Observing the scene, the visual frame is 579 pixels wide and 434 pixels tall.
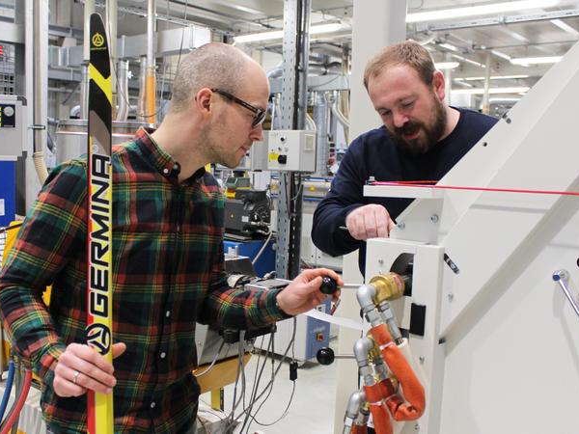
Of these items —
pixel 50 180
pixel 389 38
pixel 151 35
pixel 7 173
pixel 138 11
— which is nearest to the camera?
pixel 50 180

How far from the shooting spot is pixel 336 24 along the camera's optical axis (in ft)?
23.7

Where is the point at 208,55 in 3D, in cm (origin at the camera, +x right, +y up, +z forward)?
(-19, 37, 135)

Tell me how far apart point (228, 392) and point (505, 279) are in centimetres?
287

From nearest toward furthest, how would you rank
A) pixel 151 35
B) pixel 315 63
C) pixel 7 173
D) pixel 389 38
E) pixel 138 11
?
1. pixel 389 38
2. pixel 7 173
3. pixel 151 35
4. pixel 138 11
5. pixel 315 63

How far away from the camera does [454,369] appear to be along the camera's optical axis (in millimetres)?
1123

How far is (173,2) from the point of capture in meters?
7.25

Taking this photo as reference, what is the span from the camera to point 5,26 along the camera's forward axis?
3091 millimetres

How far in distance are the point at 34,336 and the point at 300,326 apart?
2882 millimetres

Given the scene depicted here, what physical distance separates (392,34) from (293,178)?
1720mm

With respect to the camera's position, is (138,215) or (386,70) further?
(386,70)

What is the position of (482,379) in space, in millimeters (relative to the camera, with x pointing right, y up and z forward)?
(350, -297, 1099)

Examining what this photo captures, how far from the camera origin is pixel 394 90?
153 centimetres

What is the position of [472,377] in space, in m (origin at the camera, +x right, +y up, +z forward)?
(0.34, -0.30, 1.11)

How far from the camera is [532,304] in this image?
3.37 ft

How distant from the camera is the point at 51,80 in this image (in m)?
8.15

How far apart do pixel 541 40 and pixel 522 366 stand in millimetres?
9001

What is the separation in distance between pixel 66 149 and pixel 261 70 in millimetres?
2290

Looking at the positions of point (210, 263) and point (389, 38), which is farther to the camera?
point (389, 38)

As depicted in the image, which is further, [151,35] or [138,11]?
[138,11]

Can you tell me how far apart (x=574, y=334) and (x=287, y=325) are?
10.1ft

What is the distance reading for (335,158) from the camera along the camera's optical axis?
309 inches

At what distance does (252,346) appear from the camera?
255 centimetres
